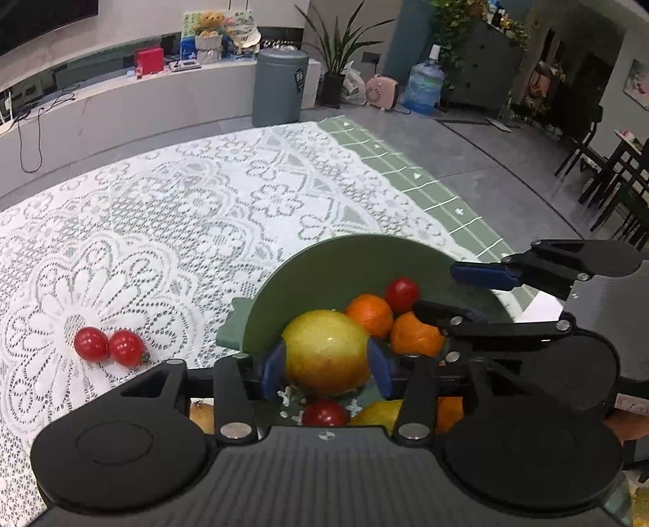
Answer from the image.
- distance from camera to the spot at pixel (375,290)? Tell me briefly.
- The camera is separated from the spot at pixel (375,290) by 25.2 centimeters.
- distance from camera to the spot at pixel (382,191)? Tell me briefly.
- The camera is separated from the spot at pixel (382,191) by 42.4 centimeters.
- distance from camera to the spot at pixel (532,373)? Tell me briefly.
- The camera is separated from the spot at pixel (532,373) by 10.0 centimeters.
- distance from camera to the spot at pixel (369,320)? Tell me briefly.
- The camera is separated from the spot at pixel (369,320) by 22.9 centimeters.
- distance from camera to the spot at pixel (228,170)? Tell me briefly.
- The camera is separated from the spot at pixel (228,170) by 39.5 centimeters.
